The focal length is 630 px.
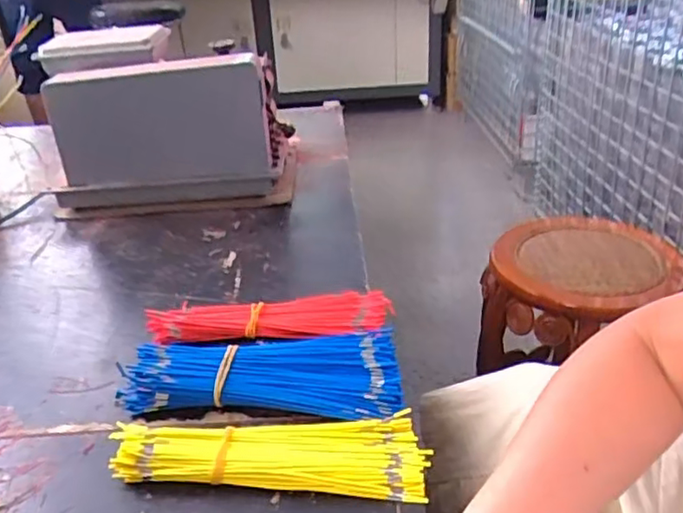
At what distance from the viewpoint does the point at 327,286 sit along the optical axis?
745 millimetres

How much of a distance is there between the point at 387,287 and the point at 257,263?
2.917ft

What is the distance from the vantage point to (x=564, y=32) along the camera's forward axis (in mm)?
1424

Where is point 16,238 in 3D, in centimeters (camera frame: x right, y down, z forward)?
(-45.2, -2.5, 87.8)

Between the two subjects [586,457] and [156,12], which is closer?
[586,457]

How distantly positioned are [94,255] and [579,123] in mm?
1083

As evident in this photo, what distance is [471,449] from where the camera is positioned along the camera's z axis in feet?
1.902

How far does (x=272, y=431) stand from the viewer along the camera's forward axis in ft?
1.675

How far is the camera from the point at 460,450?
590 mm

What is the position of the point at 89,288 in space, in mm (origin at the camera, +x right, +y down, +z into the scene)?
(-300, 38, 754)

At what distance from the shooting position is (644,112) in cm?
115.1

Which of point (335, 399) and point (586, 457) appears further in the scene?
point (335, 399)

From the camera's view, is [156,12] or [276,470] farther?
[156,12]

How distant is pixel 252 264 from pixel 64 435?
1.005ft

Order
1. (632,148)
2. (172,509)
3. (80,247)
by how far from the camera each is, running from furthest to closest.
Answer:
1. (632,148)
2. (80,247)
3. (172,509)

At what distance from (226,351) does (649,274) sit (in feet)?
2.454

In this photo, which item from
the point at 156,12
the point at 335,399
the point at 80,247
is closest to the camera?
the point at 335,399

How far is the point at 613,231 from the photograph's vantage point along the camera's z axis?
46.84 inches

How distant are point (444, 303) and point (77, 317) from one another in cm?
111.8

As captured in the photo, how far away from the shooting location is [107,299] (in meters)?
0.728

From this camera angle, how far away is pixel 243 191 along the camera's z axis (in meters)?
0.913

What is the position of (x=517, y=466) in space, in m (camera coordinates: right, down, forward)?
(0.095, 0.113, 0.341)

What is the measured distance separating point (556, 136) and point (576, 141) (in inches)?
5.06
